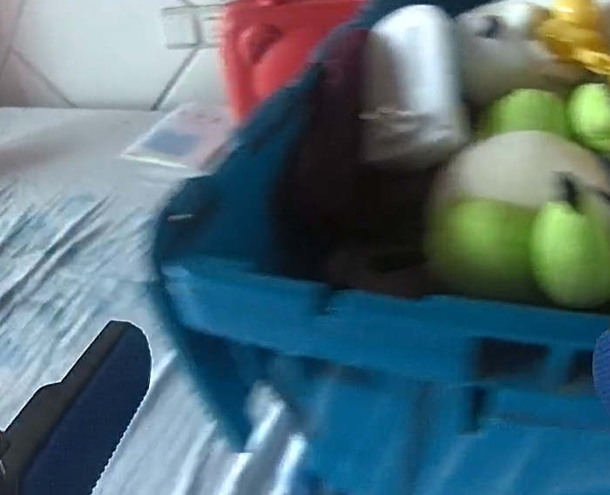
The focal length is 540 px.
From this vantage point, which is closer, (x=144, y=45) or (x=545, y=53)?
(x=545, y=53)

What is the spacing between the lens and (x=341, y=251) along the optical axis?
0.309m

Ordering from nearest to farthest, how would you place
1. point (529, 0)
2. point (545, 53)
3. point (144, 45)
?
point (545, 53) < point (529, 0) < point (144, 45)

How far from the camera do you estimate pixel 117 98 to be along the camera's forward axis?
3.726ft

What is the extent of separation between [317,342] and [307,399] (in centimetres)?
8.5

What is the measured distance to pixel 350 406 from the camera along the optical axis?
26.9 centimetres

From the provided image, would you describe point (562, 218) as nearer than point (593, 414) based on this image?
No

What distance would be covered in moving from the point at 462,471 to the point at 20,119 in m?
1.149

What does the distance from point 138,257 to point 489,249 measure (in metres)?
0.542

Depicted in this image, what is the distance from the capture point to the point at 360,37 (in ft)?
1.120

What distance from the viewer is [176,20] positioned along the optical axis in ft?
3.159

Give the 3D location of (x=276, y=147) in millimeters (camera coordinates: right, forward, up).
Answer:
(-16, 287, 53)

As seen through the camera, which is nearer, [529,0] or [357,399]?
[357,399]

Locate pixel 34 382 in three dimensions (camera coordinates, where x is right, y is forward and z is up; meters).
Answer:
(-0.306, 0.545, -0.160)

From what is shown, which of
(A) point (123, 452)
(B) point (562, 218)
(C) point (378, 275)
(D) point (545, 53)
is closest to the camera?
(B) point (562, 218)

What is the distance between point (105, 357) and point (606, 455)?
25.1cm

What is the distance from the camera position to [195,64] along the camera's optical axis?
1027mm

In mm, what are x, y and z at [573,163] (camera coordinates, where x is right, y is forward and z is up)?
(140, 254, 41)

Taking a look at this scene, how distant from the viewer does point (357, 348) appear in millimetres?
202

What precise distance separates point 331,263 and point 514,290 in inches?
4.26

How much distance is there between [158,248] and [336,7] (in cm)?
56.9

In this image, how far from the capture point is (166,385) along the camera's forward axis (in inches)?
20.95

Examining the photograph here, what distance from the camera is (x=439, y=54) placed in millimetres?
307
